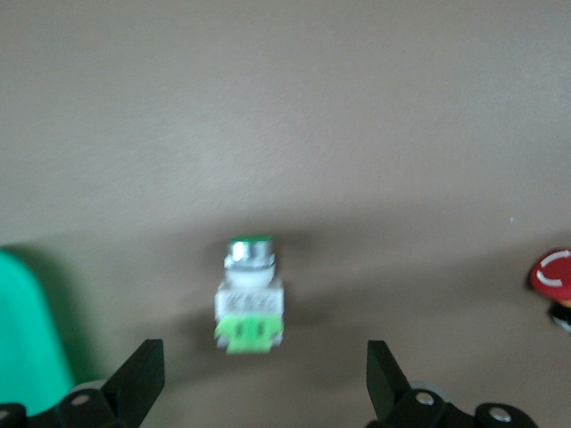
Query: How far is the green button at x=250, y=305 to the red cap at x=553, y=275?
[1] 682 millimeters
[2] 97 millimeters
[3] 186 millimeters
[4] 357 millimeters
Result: 3
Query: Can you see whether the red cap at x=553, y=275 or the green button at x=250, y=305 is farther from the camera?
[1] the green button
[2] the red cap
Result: 2
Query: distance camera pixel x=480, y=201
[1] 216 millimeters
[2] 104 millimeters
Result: 1
